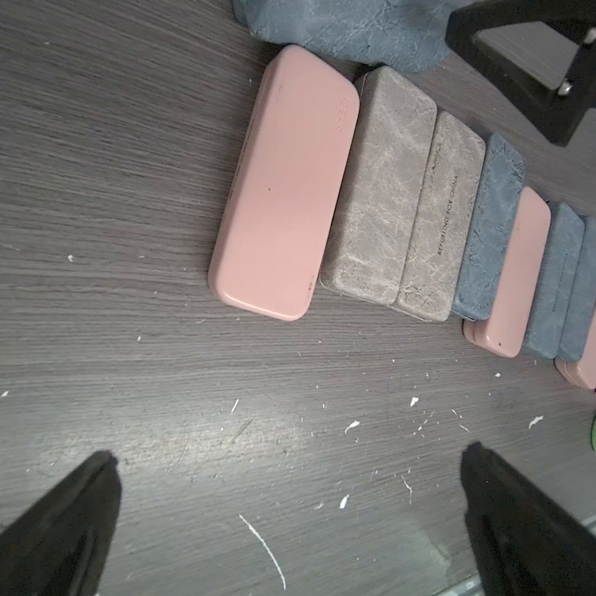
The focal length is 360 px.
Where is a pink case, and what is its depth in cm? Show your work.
Position in the image: (270, 243)
Endpoints: (253, 311), (319, 58)
Span in pixels = √((319 - 253)² + (311 - 58)²) = 261 px
True span ≈ 15.7 cm
Depth = focal length × true span / span in pixels = 360 × 15.7 / 261 = 21.7 cm
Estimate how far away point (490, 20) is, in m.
0.17
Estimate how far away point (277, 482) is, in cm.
27.3
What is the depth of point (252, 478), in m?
0.26
